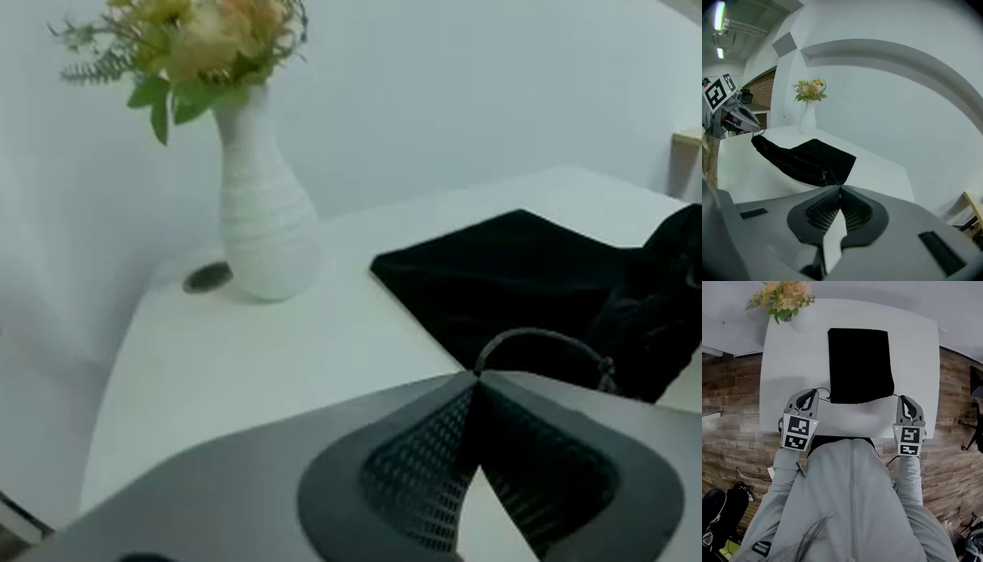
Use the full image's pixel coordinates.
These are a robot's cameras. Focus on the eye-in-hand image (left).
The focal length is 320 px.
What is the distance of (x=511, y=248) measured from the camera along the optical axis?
0.344m

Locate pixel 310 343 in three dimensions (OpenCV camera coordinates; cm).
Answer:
(-3.6, 5.3, 29.1)

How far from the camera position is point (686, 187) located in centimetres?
113.1

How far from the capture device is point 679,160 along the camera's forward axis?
3.254ft

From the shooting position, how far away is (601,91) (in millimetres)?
686

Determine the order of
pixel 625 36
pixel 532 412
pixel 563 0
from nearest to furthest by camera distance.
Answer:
pixel 532 412 → pixel 563 0 → pixel 625 36

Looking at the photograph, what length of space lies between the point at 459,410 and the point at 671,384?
0.205 m

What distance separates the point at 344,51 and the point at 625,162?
1158 millimetres

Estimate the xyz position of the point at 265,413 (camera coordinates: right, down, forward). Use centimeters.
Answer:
(-6.4, 9.6, 24.0)

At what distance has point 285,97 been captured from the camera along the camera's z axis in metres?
0.556

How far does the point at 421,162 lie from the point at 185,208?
1.636 ft

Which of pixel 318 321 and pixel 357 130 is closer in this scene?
pixel 318 321

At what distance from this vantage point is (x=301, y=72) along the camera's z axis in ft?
1.764

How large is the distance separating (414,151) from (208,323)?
544 mm

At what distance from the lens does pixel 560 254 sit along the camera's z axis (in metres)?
0.311

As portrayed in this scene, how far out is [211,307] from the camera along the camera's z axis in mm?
363

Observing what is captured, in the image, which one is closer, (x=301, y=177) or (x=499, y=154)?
(x=301, y=177)
